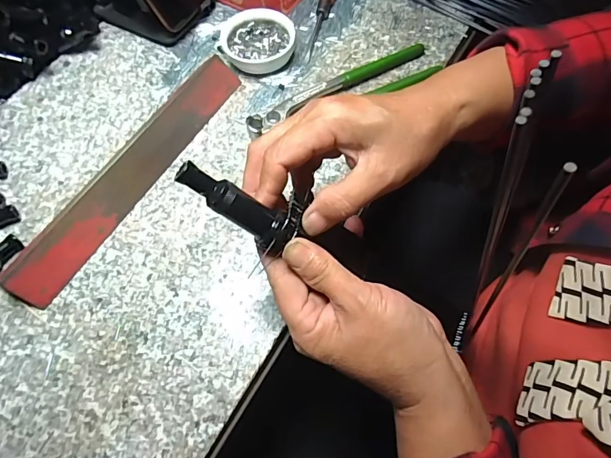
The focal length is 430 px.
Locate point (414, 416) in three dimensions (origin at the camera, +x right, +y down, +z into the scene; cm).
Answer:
(5.9, 10.1, 23.7)

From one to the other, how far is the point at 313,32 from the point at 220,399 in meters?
0.37

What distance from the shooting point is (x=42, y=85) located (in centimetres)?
44.3

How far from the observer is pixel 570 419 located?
0.724 feet

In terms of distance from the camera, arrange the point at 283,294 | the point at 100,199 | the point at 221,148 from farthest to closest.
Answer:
the point at 221,148
the point at 100,199
the point at 283,294

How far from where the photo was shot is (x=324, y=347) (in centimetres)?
24.3

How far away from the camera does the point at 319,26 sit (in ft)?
1.51

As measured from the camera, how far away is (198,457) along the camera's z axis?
294mm

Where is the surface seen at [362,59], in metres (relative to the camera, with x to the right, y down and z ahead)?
(0.060, -0.178, 0.440)

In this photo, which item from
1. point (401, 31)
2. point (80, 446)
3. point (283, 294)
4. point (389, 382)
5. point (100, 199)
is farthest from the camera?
point (401, 31)

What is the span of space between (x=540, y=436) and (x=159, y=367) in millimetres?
246

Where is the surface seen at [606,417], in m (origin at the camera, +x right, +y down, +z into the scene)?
(0.138, 0.087, 0.195)

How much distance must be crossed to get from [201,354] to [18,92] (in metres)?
0.33

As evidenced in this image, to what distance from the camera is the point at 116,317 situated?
1.103 feet

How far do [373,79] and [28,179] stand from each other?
33.1 centimetres

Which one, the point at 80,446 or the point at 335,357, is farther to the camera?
the point at 80,446

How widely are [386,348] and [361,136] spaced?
11.5 centimetres

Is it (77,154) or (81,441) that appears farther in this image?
(77,154)

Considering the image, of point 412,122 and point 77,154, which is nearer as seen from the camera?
point 412,122

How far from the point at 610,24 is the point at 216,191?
12.00 inches

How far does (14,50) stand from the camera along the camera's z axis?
42.8 cm

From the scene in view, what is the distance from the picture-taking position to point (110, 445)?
30.0cm

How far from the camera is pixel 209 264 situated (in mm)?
351
